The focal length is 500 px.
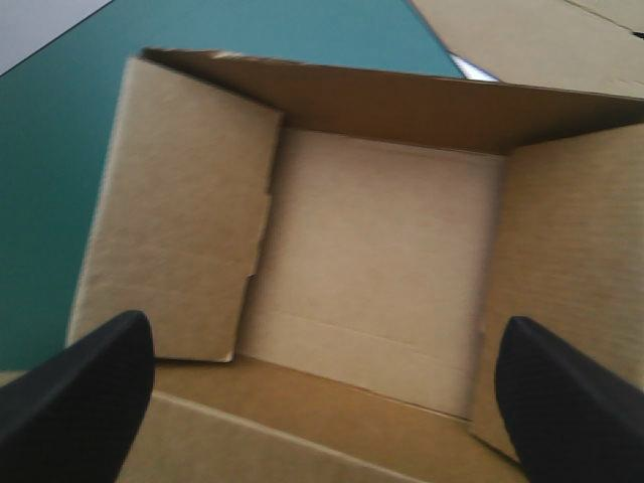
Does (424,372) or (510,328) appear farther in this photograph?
(424,372)

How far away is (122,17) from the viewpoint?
435 millimetres

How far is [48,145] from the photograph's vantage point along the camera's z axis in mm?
436

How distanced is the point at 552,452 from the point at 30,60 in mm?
499

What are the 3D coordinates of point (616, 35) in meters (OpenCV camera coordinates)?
(0.204, -0.126, 0.346)

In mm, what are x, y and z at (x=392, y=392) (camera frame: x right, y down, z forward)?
(46, 112, 319)

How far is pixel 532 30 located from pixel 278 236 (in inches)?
9.23

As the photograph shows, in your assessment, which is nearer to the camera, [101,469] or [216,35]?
[101,469]

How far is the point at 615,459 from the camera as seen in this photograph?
7.7 cm

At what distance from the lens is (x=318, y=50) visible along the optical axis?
0.391 metres

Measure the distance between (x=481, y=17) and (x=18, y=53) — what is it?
399mm

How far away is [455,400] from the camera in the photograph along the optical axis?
30.8 cm

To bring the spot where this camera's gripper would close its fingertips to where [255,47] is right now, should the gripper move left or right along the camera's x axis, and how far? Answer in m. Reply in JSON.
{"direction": "left", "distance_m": 0.054}

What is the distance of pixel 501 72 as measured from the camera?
1.176 feet

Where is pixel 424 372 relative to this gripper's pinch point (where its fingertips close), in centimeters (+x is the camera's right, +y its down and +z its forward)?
(6.4, 6.6, 19.3)

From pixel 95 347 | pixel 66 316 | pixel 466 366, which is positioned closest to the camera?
pixel 95 347

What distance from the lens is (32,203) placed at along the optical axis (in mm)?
424

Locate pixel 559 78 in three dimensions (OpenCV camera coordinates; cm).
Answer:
(16.6, -9.7, 34.9)

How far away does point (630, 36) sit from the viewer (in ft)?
1.126

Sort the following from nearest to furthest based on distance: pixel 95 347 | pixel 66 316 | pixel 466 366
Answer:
pixel 95 347 < pixel 466 366 < pixel 66 316

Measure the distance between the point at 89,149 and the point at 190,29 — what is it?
5.27 inches

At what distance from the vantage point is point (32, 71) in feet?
1.462

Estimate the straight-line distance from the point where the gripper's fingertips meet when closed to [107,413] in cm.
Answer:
5.0

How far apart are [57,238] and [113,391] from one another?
360mm

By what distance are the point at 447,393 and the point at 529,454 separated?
215mm

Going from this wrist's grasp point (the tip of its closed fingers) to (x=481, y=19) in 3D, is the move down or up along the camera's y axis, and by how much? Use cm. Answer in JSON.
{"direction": "up", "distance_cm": 17.9}

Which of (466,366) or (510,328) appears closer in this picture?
(510,328)
